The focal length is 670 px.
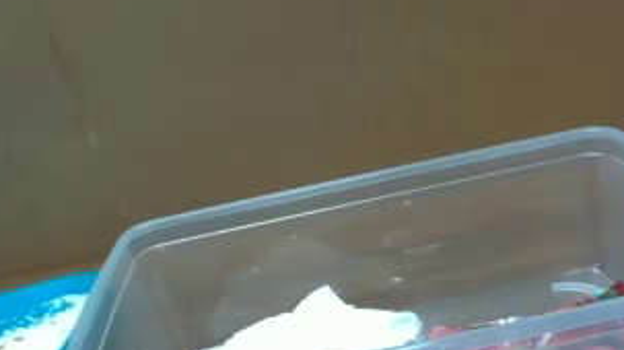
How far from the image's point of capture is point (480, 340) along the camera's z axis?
267 mm

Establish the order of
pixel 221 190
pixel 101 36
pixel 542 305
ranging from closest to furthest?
pixel 542 305 → pixel 101 36 → pixel 221 190

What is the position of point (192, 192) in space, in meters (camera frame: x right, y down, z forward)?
(-0.111, 0.017, 0.623)

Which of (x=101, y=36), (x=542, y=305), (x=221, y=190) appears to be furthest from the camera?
(x=221, y=190)

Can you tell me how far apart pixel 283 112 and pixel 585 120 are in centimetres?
27.9

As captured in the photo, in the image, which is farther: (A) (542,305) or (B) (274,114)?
(B) (274,114)

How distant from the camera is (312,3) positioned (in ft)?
1.863

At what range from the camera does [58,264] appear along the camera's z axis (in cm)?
64.2

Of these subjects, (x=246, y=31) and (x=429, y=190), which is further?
(x=246, y=31)

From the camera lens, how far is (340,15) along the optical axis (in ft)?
1.880

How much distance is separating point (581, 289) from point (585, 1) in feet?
0.906

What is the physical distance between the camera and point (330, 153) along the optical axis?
2.027 ft

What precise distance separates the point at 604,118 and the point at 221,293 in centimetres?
39.8

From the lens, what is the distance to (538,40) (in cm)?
59.2

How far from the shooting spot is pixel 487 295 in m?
0.445

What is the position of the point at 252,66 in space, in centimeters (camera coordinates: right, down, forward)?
(-5.1, -9.2, 58.4)

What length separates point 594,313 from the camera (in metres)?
0.256

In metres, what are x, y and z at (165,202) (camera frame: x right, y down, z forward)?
(-0.137, 0.027, 0.626)

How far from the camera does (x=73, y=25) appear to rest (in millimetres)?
561

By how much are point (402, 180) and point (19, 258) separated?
1.329 ft

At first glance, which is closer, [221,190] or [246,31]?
[246,31]

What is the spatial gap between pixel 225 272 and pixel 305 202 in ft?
0.232

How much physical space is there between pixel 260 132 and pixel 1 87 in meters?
0.225
